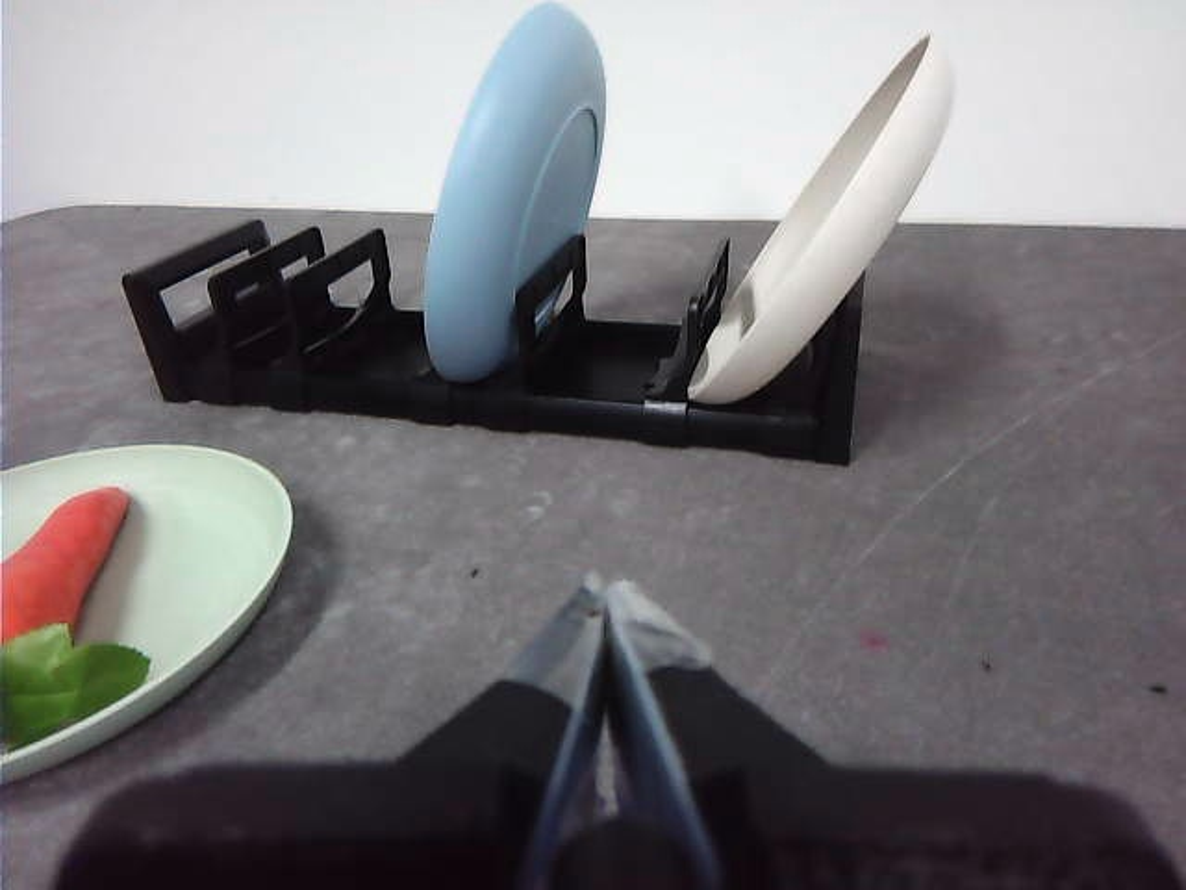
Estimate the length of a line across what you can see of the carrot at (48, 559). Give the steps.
Real size ≈ 2.8 cm
Endpoints: (23, 547), (91, 579)
Size in pixels = sqrt((91 - 23)^2 + (579 - 547)^2) = 75 px
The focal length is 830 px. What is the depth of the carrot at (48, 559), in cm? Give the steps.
Distance from the camera = focal length * real size / size in pixels = 830 * 2.8 / 75 = 31.0 cm
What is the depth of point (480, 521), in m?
0.384
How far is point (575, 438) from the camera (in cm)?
44.4
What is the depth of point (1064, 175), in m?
0.704
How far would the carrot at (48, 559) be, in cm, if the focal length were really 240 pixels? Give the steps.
Distance from the camera = focal length * real size / size in pixels = 240 * 2.8 / 75 = 9.0 cm
